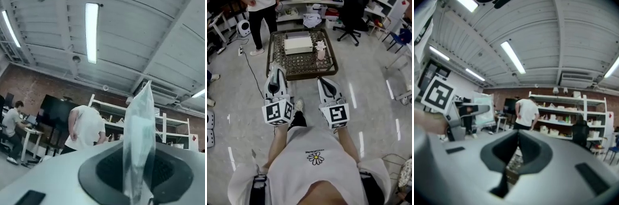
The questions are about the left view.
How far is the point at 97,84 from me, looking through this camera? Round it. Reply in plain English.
The estimated depth of the point at 97,84 from the camera is 309 cm.

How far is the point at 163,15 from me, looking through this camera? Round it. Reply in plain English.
The estimated depth of the point at 163,15 from the camera is 87 cm.

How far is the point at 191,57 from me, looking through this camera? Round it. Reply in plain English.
The estimated depth of the point at 191,57 from the camera is 121 cm.

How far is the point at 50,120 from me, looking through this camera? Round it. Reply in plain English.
The estimated depth of the point at 50,120 from the camera is 227 cm.

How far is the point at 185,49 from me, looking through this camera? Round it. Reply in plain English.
The estimated depth of the point at 185,49 from the camera is 115 cm.

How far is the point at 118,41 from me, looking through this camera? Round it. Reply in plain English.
The estimated depth of the point at 118,41 from the camera is 170 cm.

